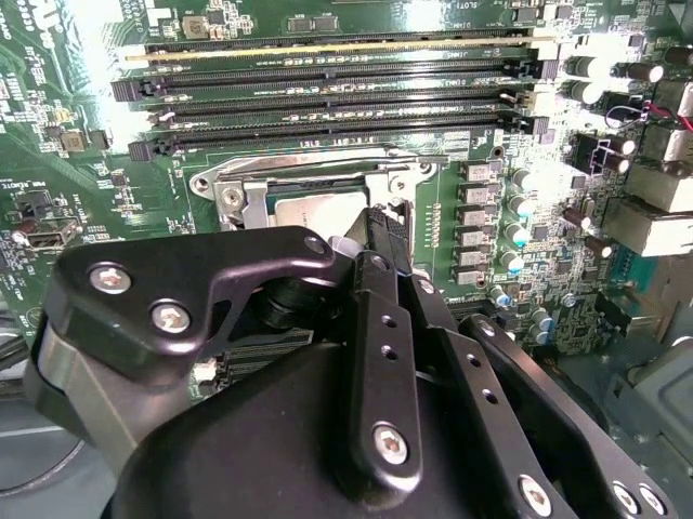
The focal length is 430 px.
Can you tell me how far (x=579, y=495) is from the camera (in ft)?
0.26

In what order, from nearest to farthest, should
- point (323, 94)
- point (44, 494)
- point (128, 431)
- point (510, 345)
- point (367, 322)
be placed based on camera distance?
point (128, 431)
point (367, 322)
point (510, 345)
point (323, 94)
point (44, 494)

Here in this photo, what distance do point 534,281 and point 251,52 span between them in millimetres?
170

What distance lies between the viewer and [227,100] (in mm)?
159

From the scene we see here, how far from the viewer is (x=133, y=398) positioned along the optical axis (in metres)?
0.07

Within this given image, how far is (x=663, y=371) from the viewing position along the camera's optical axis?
0.19 metres

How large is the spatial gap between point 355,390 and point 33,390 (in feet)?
0.20

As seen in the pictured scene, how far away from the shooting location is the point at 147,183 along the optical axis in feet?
0.57

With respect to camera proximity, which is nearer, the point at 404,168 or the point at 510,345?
the point at 510,345

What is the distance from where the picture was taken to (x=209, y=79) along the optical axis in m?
0.15

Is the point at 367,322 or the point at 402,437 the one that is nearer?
the point at 402,437

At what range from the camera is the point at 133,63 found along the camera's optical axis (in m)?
0.15

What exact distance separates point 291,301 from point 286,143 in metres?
0.08

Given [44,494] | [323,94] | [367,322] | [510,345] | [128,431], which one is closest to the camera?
[128,431]

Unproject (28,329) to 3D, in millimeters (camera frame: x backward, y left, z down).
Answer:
(-198, 148, 34)

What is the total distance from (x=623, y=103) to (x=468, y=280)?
3.79 inches

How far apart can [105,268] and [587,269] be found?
220mm

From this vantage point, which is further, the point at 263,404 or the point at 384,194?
the point at 384,194

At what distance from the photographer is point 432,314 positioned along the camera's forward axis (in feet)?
0.37

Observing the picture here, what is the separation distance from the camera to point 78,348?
0.07m

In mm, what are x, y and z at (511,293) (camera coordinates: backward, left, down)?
(-219, -85, 19)

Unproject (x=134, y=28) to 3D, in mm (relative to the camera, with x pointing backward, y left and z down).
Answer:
(-148, 73, -80)

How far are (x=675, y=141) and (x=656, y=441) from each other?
0.13 meters
